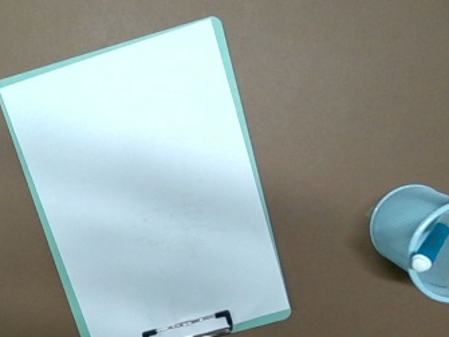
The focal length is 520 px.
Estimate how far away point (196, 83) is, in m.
0.492
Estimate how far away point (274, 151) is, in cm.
50.8
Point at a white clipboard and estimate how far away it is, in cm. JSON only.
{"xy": [130, 130], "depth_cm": 50.3}
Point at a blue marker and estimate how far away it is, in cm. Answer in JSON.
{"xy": [422, 261], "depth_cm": 41.6}
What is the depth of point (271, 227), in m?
0.526
